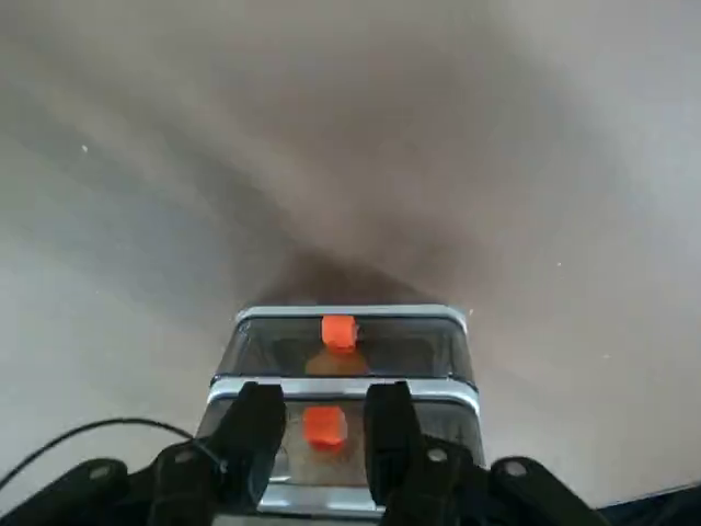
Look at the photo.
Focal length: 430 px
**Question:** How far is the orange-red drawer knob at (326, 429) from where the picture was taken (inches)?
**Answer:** 6.6

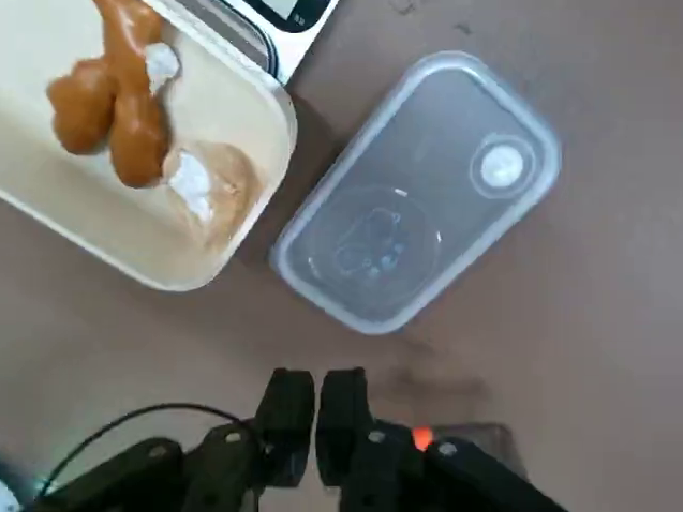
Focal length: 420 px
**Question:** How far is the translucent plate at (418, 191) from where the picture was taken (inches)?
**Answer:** 10.7

